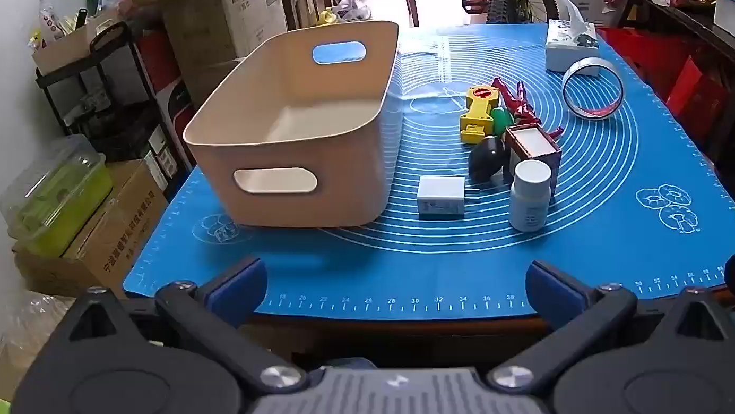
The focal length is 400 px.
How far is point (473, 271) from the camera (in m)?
0.33
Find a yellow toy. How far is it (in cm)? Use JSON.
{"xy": [478, 109], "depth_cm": 49.1}
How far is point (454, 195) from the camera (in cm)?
37.4
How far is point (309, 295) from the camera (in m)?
0.33
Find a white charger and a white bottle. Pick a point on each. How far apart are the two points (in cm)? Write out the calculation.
White charger: pixel (441, 196), depth ≈ 37.5 cm
White bottle: pixel (528, 193), depth ≈ 32.8 cm
Difference in the image plane ≈ 7.1 cm
Depth difference = 37.5 - 32.8 = 4.7 cm
Straight-line distance = sqrt(difference in the image plane^2 + depth difference^2) = sqrt(7.1^2 + 4.7^2) = 8.5 cm
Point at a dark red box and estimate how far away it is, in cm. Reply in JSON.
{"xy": [533, 146], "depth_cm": 36.6}
